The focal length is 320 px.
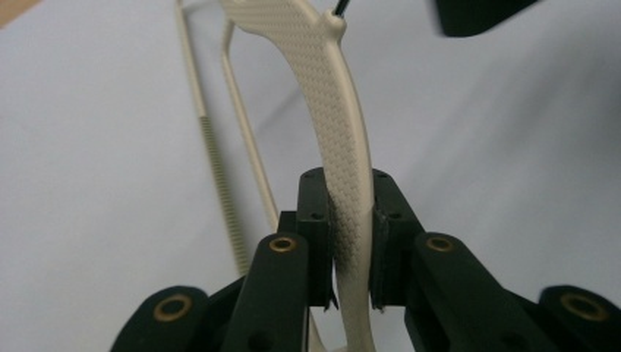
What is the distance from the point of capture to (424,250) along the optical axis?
6.9 cm

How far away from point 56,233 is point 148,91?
111mm

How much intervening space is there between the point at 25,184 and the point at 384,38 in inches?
10.40

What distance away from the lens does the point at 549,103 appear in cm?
19.1

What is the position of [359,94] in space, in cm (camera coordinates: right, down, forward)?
(3.3, -5.3, 20.8)

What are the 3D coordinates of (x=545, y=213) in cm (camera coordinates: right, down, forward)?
(12.4, 2.0, 16.4)

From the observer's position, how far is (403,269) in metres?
0.08

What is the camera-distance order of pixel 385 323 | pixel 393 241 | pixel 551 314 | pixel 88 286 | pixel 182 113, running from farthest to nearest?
pixel 182 113 → pixel 88 286 → pixel 385 323 → pixel 393 241 → pixel 551 314

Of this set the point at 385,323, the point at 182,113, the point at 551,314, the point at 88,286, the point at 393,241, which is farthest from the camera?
the point at 182,113

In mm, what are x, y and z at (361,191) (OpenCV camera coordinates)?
(13, 4, 82)

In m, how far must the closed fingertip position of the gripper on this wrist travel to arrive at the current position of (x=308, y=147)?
0.09

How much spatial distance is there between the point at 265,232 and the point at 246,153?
0.176 ft

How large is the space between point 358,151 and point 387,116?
12.8cm

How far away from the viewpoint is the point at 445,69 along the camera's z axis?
8.28 inches

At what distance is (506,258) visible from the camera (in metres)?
0.16

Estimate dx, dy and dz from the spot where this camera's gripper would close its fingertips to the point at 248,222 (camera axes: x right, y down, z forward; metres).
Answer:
(-0.045, 0.020, 0.067)

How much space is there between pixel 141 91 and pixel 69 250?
4.59 inches

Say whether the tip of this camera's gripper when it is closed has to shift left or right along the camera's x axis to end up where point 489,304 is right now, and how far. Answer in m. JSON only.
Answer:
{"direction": "right", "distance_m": 0.020}

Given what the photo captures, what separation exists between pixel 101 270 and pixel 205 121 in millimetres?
107

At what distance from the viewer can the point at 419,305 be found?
0.07 metres

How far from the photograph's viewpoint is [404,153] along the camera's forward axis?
0.614 feet

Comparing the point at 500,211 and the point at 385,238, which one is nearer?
the point at 385,238

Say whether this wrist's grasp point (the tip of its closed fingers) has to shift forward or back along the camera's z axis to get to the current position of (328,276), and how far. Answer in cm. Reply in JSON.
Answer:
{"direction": "back", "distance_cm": 3.2}

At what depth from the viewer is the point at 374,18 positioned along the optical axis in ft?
0.78

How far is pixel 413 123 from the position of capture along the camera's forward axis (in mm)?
195

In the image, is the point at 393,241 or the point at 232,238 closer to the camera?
the point at 393,241

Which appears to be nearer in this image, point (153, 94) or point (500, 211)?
point (500, 211)
